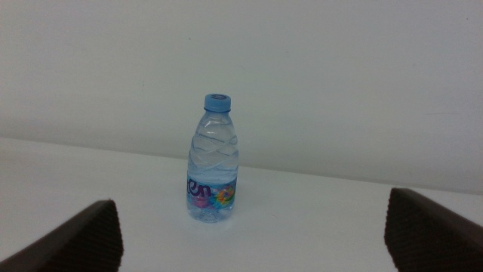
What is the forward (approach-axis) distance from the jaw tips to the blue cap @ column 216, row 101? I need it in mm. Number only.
284

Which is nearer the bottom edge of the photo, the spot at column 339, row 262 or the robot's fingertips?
the spot at column 339, row 262

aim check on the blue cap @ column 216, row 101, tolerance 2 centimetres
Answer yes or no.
no

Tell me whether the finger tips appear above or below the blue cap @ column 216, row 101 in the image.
below

